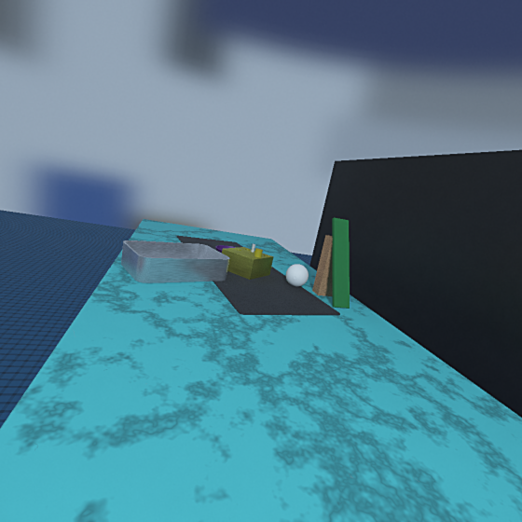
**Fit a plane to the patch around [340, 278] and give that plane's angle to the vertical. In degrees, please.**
27

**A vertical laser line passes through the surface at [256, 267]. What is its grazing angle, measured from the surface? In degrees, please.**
1

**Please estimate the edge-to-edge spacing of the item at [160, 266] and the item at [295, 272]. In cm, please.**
15

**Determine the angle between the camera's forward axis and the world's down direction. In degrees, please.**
77

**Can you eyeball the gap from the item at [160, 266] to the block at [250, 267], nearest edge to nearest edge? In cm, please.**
3

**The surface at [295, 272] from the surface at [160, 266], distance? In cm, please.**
32

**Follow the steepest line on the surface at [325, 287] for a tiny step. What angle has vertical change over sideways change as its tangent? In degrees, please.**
90

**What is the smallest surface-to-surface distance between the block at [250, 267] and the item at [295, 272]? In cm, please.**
6

